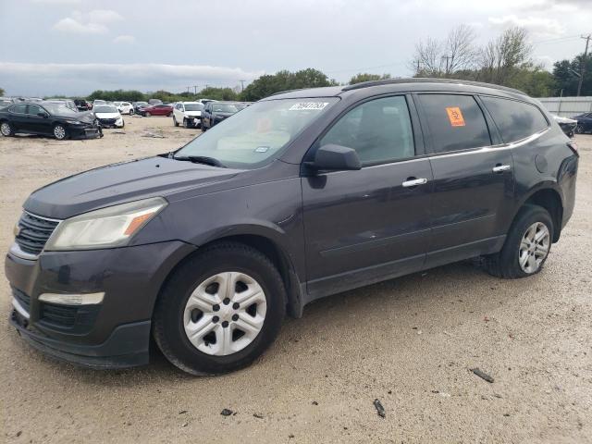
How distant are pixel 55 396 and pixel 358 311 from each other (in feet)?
7.17

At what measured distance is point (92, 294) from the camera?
8.13ft

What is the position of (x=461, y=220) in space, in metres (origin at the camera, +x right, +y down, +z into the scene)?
(1.32, -0.01, 3.82)

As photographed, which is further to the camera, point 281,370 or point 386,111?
point 386,111

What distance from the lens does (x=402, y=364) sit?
3029 millimetres

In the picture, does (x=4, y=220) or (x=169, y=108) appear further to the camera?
(x=169, y=108)

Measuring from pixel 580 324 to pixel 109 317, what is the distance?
3316 mm

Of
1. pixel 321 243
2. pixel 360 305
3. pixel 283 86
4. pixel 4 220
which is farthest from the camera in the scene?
pixel 283 86

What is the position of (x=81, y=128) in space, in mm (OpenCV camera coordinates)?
(-8378, -3673, 18750)

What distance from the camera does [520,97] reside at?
4.60 m

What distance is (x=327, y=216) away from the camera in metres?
3.12

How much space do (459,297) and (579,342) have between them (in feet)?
3.23

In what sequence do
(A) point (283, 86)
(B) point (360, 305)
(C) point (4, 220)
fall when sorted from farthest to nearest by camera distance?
(A) point (283, 86)
(C) point (4, 220)
(B) point (360, 305)

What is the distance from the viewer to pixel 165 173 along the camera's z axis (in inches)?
123

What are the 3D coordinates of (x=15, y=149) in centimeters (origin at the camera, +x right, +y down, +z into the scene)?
(-915, -237, 1562)

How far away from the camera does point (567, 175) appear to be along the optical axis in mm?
4574

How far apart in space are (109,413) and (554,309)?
3369 mm

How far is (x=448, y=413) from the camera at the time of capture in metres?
2.56

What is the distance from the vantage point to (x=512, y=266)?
4.39 metres

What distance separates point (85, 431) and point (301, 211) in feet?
5.48

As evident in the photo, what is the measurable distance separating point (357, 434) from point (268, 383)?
0.65m

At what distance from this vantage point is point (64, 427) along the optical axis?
7.90 feet
